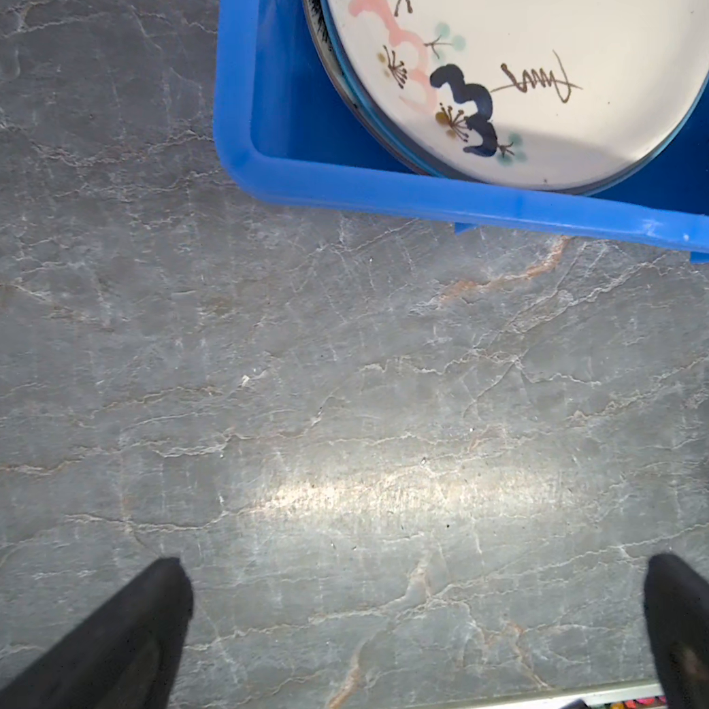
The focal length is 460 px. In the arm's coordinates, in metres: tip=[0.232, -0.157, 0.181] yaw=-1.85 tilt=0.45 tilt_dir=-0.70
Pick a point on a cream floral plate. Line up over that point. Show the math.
Cream floral plate: pixel (527, 46)
Going straight down, the gripper lands at: (343, 400)
Offset right in the image ≈ 0.089 m
Offset up in the image ≈ 0.171 m
Image right, in the arm's axes = (cos(yaw), sin(yaw)) = (cos(-1.85), sin(-1.85)) = (-0.276, -0.961)
Image up, in the arm's axes = (-sin(yaw), cos(yaw)) = (0.961, -0.276)
Move = offset right × image right + offset up × image up = 0.089 × (-0.276, -0.961) + 0.171 × (0.961, -0.276) = (0.140, -0.133) m
New position = tip + move = (0.232, -0.157) + (0.140, -0.133) = (0.372, -0.290) m
Length of the move = √(0.140² + (-0.133)²) = 0.193 m
Lined up to begin with (within 0.02 m)? 0.193 ≥ 0.02, so no
